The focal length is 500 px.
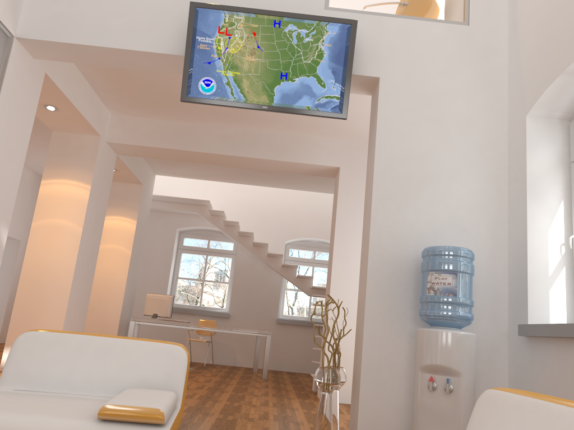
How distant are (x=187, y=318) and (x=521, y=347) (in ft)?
24.5

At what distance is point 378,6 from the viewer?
14.7 feet

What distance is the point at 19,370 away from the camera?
8.24 feet

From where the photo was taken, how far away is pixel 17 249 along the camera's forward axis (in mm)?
9848

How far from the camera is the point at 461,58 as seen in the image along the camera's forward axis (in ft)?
14.3

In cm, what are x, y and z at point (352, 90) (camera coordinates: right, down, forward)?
(60, -115, 457)

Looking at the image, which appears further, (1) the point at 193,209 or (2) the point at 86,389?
(1) the point at 193,209

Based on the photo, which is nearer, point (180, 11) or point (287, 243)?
point (180, 11)

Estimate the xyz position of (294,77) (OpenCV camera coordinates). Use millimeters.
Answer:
(63, -1140, 4118)

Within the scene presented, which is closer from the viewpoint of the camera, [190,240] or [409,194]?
[409,194]

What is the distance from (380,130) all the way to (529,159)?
3.85ft

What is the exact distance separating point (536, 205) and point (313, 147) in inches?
136

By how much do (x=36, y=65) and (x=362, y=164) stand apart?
158 inches

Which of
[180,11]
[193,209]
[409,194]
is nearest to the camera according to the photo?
[409,194]

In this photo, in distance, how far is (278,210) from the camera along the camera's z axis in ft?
34.7

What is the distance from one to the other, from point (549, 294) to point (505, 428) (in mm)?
2255

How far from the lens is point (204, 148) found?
21.9ft

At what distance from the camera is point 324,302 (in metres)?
12.3

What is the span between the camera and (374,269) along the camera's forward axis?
3.92 m

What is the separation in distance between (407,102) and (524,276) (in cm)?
170

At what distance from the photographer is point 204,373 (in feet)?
25.7

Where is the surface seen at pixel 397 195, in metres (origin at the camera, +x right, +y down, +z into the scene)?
(0.90, -0.16, 4.06)

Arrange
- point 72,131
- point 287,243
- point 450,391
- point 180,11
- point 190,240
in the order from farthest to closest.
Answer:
point 190,240 > point 287,243 > point 72,131 > point 180,11 > point 450,391
